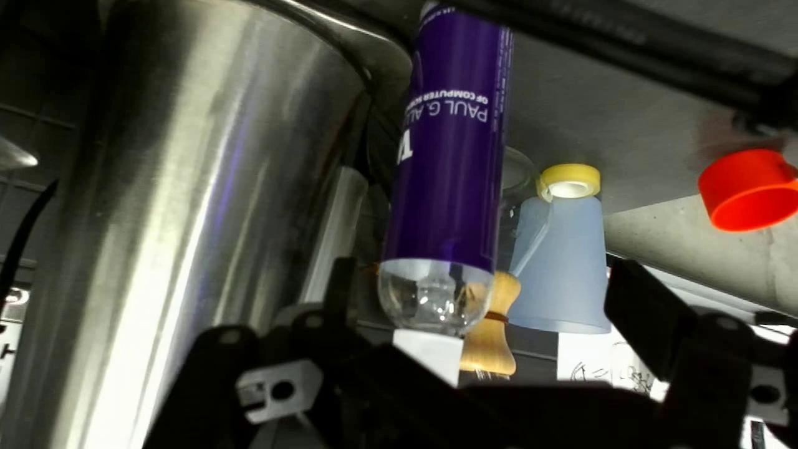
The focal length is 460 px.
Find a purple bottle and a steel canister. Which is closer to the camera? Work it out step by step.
Purple bottle: pixel (448, 143), depth ≈ 18.2 cm
Steel canister: pixel (186, 205), depth ≈ 20.3 cm
Compare the depths: 18.2 < 20.3
Closer to the camera: purple bottle
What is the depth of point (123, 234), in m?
0.20
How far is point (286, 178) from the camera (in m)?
0.22
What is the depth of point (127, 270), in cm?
19.7
